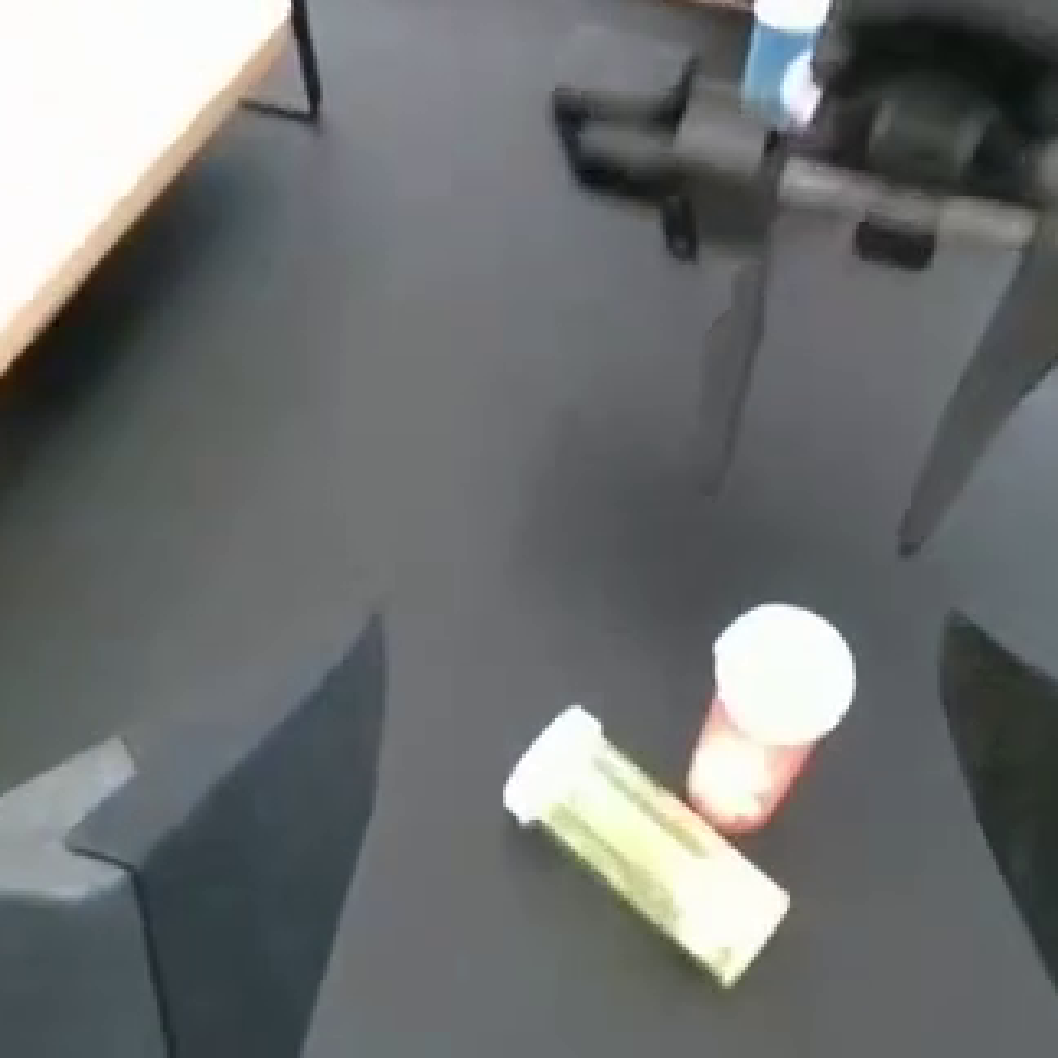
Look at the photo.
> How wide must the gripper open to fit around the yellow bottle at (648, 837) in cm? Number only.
2.5
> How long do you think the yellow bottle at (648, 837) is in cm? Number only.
6.5
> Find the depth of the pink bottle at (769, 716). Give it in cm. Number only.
20.5
